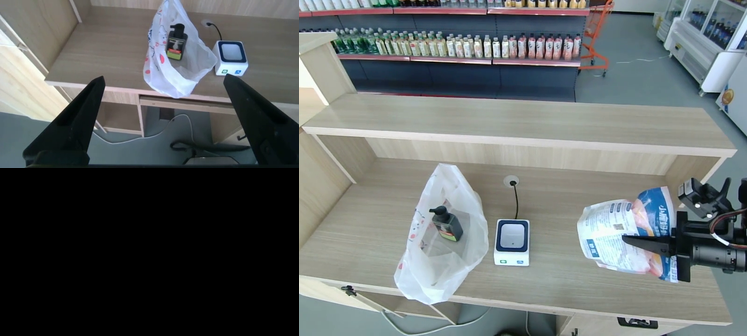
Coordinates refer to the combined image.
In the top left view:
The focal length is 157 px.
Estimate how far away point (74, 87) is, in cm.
51.2
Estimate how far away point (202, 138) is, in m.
1.071
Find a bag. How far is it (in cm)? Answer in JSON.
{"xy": [158, 69], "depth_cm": 45.8}
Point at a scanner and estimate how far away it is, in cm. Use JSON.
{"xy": [230, 58], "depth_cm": 48.9}
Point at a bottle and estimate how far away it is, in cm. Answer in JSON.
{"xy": [176, 42], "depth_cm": 49.0}
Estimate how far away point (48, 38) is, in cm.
53.4
